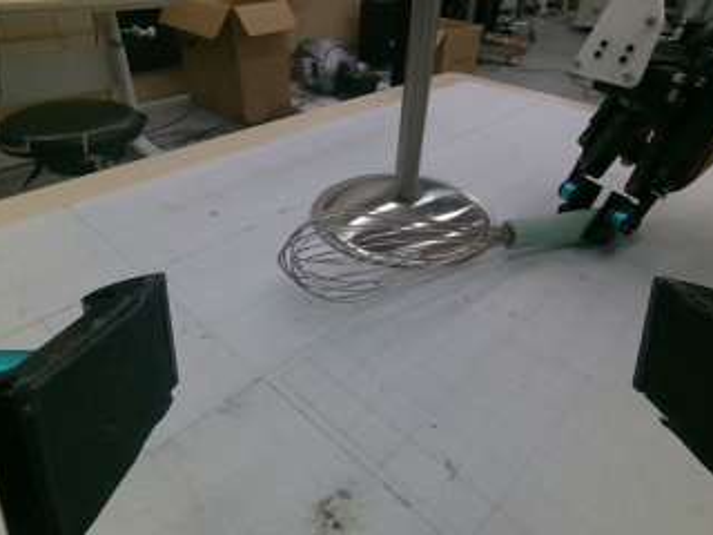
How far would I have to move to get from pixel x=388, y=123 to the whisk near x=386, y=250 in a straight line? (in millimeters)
~279 mm
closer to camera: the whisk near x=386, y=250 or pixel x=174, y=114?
the whisk near x=386, y=250
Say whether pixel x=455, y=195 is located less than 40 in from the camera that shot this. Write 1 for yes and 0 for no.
1
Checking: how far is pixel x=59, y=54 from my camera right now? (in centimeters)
~167.7 cm
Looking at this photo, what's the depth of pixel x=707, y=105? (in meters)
~0.305 m
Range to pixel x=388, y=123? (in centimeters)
~57.8 cm
